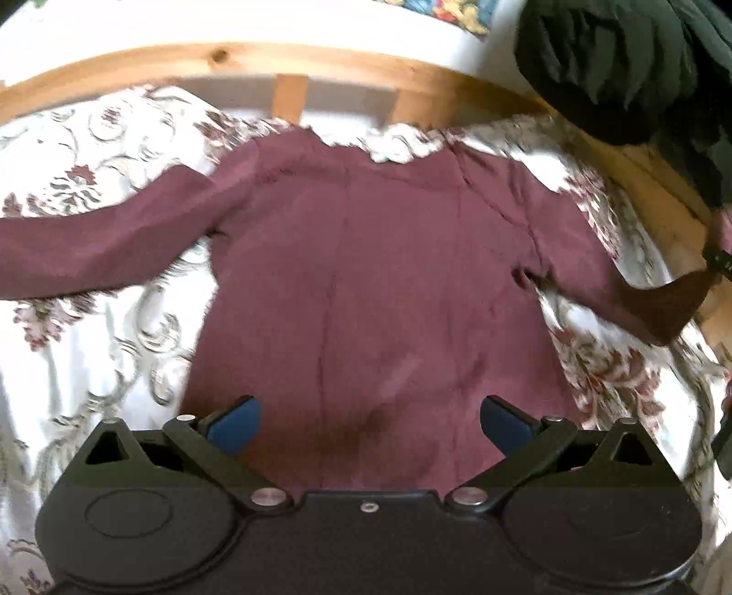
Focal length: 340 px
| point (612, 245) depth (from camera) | 41.8cm |
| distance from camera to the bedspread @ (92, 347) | 20.7cm |
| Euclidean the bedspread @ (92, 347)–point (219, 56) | 38.5cm |
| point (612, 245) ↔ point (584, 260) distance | 11.5cm |
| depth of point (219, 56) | 32.0cm |
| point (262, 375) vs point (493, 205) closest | point (262, 375) |
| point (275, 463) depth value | 20.3cm |
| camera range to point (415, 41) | 43.6cm |
